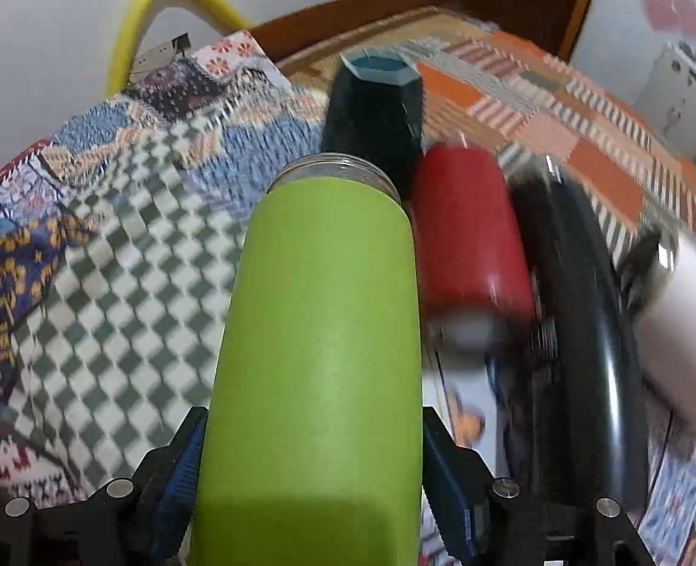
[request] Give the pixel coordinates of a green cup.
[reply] (320, 345)
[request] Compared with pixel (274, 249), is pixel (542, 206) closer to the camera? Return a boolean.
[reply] false
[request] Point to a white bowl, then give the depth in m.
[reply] I'd need a view that shows the white bowl, and this one doesn't.
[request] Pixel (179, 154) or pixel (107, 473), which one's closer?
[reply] pixel (107, 473)
